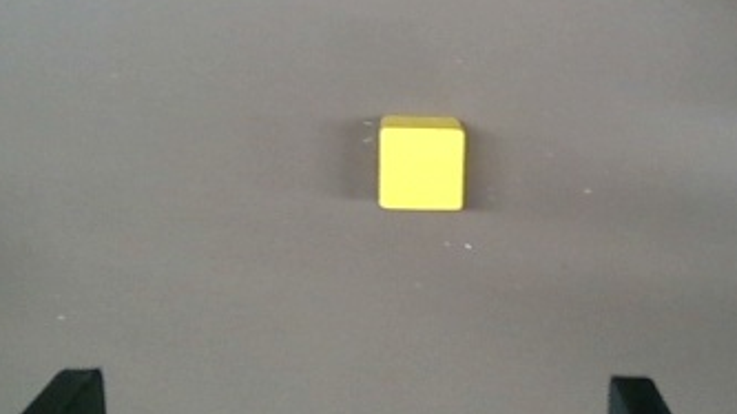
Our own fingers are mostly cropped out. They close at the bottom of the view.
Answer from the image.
Please estimate the fingertips' distance from the block at pixel (421, 162). Measure in millimetres.
350 mm
